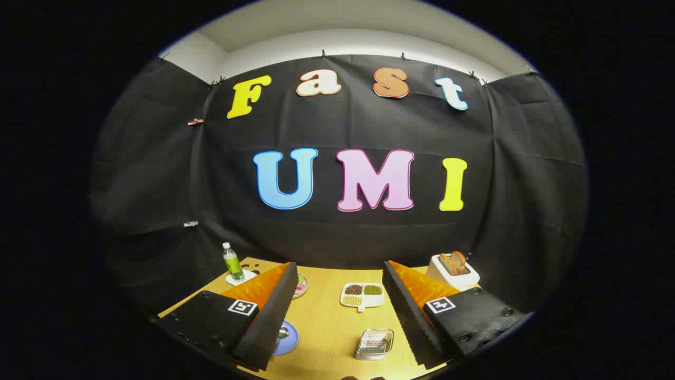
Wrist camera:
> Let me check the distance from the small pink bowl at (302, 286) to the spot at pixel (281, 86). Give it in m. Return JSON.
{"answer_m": 1.128}
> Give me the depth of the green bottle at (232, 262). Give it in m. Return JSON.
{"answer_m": 0.575}
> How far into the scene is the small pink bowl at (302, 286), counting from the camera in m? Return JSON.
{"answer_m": 0.616}
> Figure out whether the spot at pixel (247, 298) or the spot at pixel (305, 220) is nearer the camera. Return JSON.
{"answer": "spot at pixel (247, 298)"}
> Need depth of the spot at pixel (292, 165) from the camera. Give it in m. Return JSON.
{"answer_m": 0.758}
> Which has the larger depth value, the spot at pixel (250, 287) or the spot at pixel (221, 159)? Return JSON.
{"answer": "spot at pixel (221, 159)"}
